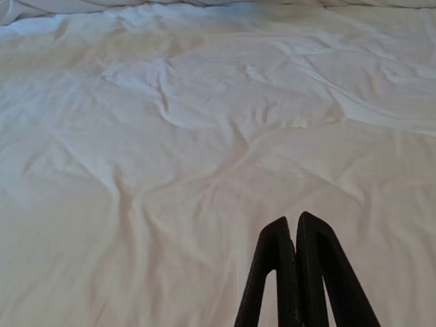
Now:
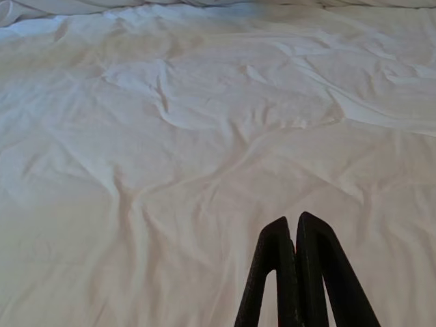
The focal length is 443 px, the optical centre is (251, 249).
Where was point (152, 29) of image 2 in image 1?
[152, 28]
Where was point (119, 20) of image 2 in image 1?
[119, 19]
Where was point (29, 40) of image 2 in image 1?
[28, 39]
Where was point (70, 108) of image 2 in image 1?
[70, 107]
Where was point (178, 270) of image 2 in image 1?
[179, 269]
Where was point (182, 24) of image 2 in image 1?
[183, 24]
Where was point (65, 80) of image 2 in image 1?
[65, 78]
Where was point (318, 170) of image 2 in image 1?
[319, 169]
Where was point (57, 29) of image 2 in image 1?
[57, 27]
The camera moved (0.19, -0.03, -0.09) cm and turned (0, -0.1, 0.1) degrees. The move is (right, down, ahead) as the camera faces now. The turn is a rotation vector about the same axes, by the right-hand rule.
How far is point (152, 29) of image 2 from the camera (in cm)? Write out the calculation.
Same point in image 1: (152, 28)
Lens distortion: small
With the camera's turn undone = (152, 28) rotated by (0, 0.1, -0.1) degrees = (152, 28)
Parallax in y = 28 − 29 = -1 px, too small to triangulate
Depth by eye ≈ 103.8 cm
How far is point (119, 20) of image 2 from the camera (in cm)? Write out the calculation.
Same point in image 1: (119, 19)
Lens distortion: small
With the camera's turn undone = (119, 19) rotated by (0, 0.1, -0.1) degrees = (119, 19)
Parallax in y = 19 − 20 = -1 px, too small to triangulate
Depth by eye ≈ 109.1 cm
